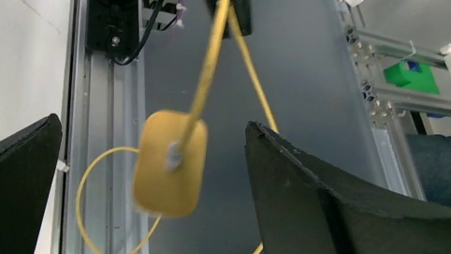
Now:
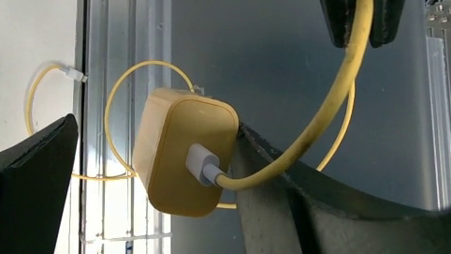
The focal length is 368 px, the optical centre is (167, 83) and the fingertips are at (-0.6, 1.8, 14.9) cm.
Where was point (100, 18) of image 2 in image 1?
[82, 115]
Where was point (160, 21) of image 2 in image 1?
[135, 116]
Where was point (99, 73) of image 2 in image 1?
[80, 163]
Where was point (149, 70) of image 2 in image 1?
[126, 160]
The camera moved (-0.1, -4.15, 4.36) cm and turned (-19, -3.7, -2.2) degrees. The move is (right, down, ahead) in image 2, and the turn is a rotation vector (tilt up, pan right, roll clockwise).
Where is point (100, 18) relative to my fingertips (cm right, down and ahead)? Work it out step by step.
In image 1: (82, 115)
Lens distortion: small
Corrected for the turn = (82, 115) rotated by (19, 3.7, 2.2) degrees = (106, -12)
Disparity in y = -12 - 18 = -30 px
Pixels from centre = -12 - 83 = -95 px
Depth = (focal length * move down - pixels from centre * move ahead) / disparity = (368 * (-4.15) - (-95) * 4.36) / (-30) = (-1527.2 - (-414.2)) / (-30) = -1113 / (-30) = 37.1 cm
Right of the camera = (x - centre x) * depth / focal length = (100 - 167) * 37.1 / 368 = -6.8 cm
Down from the camera = (y - centre y) * depth / focal length = (18 - 83) * 37.1 / 368 = -6.6 cm
Offset = (right, down, depth) - fingertips = (-6.8, -6.6, 37.1) - (-0.6, 1.8, 14.9) = (-6.2, -8.4, 22.2) cm
If I closed now, would that point be between the fingertips? no
